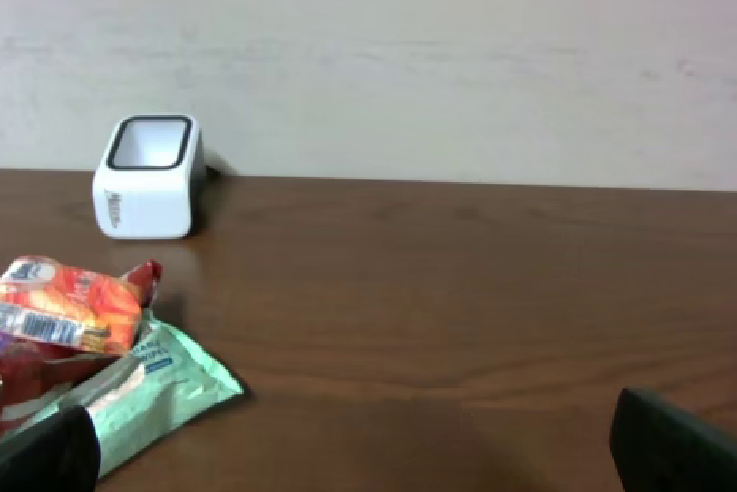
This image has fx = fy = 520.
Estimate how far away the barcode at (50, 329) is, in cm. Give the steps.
Real span ≈ 2.6 cm
Opposite edges: (22, 323), (76, 335)
Span in the image = √((76 − 22)² + (335 − 323)²) = 55 px
Distance = focal length × real span ÷ span in the image = 520 × 2.6 ÷ 55 = 24.6 cm
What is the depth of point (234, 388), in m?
0.292
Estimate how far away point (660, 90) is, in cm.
53.7
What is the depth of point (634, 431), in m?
0.087
